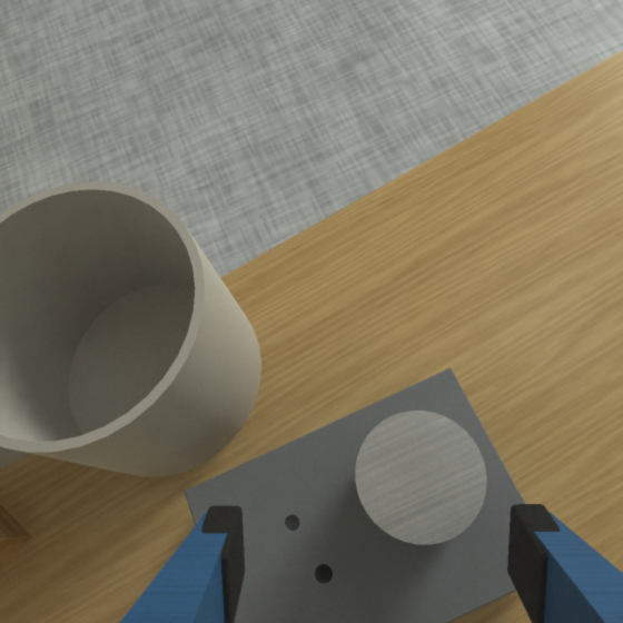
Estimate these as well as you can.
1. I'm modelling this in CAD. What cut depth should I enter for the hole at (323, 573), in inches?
0.4in
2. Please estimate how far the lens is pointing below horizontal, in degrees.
68 degrees
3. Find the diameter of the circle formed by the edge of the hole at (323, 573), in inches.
0.2in
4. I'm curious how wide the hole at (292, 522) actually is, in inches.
0.2in
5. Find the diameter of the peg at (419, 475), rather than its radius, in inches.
1.4in
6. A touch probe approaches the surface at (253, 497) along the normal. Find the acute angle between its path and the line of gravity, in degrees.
0 degrees
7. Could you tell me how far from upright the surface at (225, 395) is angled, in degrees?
0 degrees
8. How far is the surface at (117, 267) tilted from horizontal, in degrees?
90 degrees
